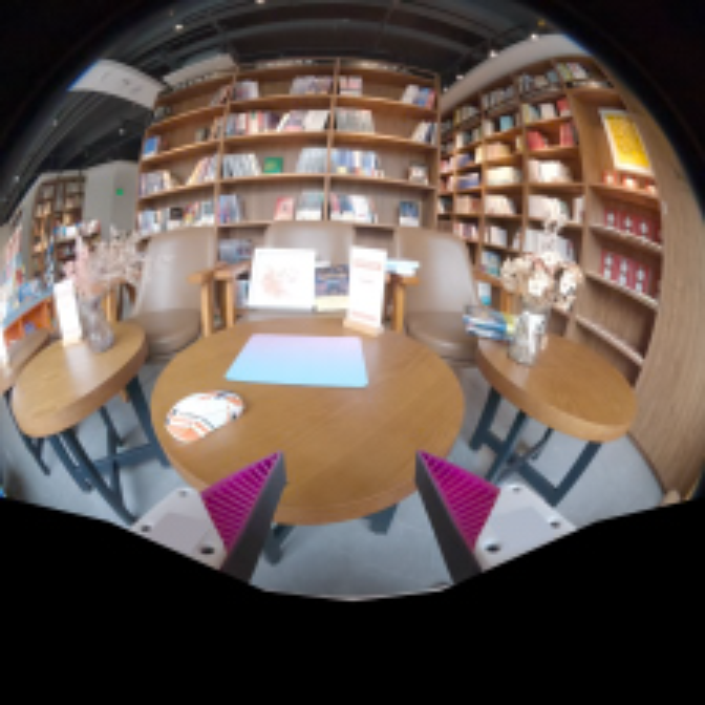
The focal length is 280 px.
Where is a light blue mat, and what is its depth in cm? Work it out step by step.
Position in the image: (300, 360)
Opposite edges: (234, 360), (363, 360)
Apparent span = 363 − 234 = 129 px
Physical span ≈ 26.1 cm
Depth = focal length × physical span / apparent span = 280 × 26.1 / 129 = 56.7 cm
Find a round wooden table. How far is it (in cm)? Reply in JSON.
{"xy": [347, 442], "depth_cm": 34.9}
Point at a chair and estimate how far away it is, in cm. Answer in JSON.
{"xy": [429, 291], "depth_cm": 129.0}
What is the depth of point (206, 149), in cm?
152.8
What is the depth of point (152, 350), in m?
0.795
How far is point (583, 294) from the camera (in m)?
1.459
